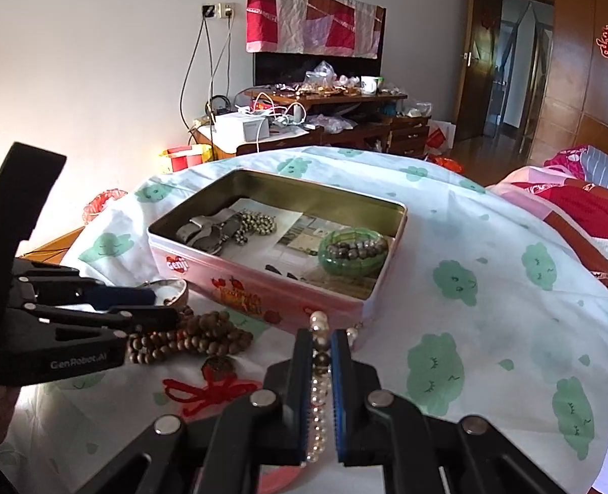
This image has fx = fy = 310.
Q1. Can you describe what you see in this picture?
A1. Two black grippers are handling jewellery around an open metal tin on a white cloth with green cloud-like patterns, with a cluttered wooden desk and a TV in the background.

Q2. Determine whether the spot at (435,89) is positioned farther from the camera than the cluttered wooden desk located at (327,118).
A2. Yep.

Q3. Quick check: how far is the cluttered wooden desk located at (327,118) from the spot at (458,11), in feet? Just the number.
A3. 7.2

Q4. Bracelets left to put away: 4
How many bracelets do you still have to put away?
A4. 4 bracelets

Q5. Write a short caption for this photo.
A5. Robotic grippers sorting beaded jewellery at a tin on a patterned cloth.

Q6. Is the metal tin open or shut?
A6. Open

